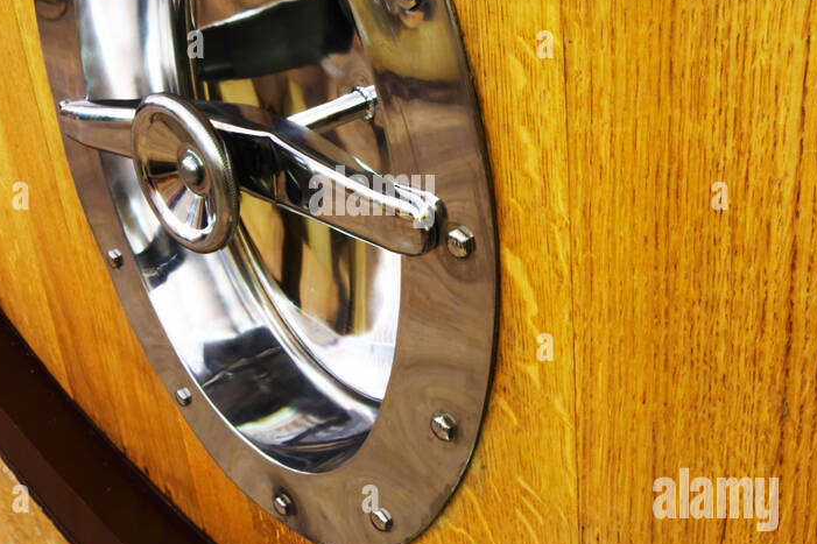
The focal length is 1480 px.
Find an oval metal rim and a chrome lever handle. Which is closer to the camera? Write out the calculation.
Oval metal rim: at (384, 34), depth ≈ 73.7 cm
Chrome lever handle: at (254, 164), depth ≈ 82.0 cm
Compare the depths: 73.7 < 82.0
Answer: oval metal rim
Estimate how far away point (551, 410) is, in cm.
74.6
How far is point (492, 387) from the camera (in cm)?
77.4
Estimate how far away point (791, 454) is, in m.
0.65
